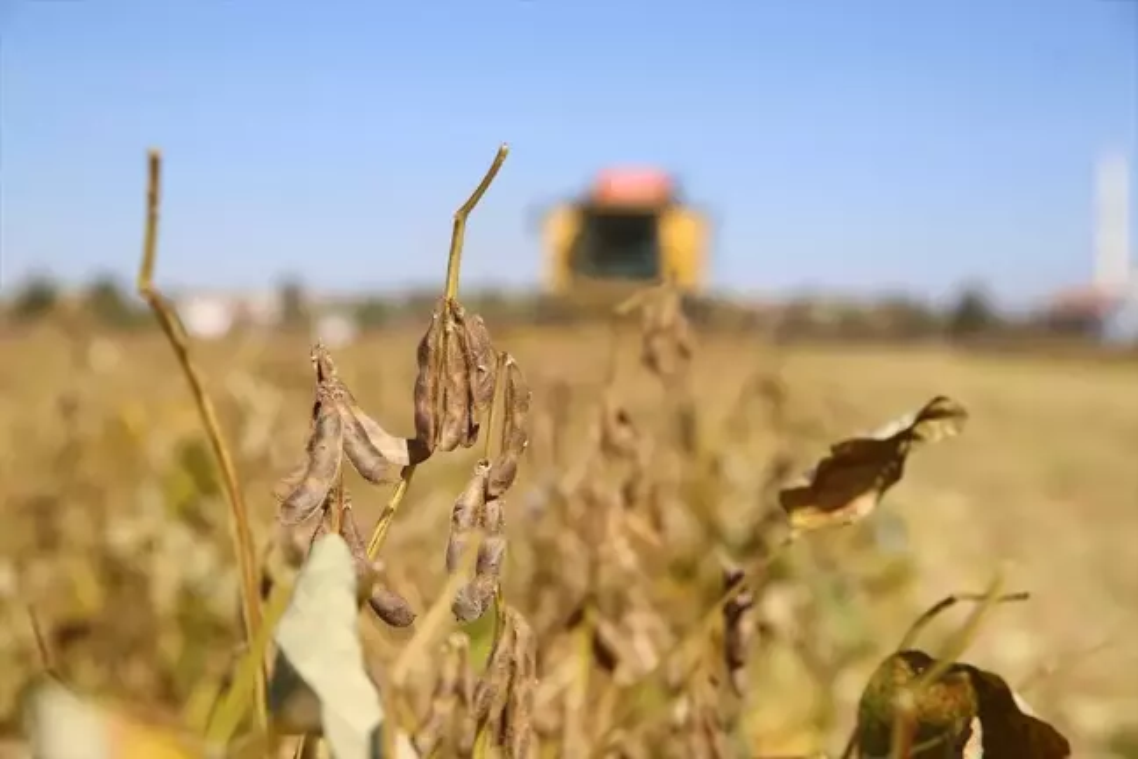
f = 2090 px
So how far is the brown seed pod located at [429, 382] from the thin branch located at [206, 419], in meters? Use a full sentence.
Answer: Taking depth into account, the brown seed pod located at [429, 382] and the thin branch located at [206, 419] are 0.066 m apart.
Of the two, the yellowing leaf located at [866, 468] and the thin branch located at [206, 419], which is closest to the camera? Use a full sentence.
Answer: Of the yellowing leaf located at [866, 468] and the thin branch located at [206, 419], the lower depth value goes to the thin branch.
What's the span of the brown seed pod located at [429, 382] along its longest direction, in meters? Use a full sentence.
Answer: Lengthwise, the brown seed pod located at [429, 382] comes in at around 0.044 m.
